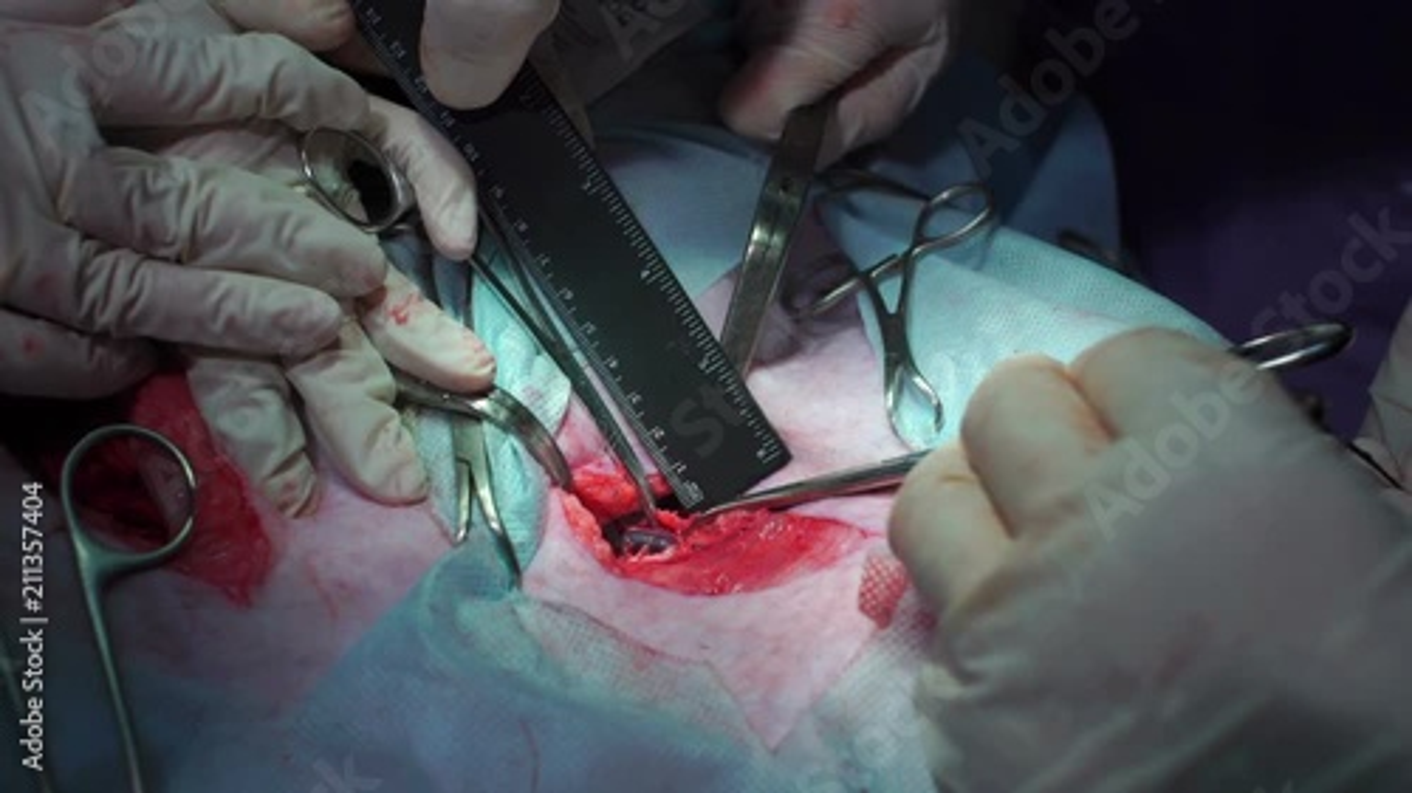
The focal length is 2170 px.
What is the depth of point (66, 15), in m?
0.533
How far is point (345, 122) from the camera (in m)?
0.550
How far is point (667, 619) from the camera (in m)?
0.524
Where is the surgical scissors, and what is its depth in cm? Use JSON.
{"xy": [893, 469], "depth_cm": 54.0}
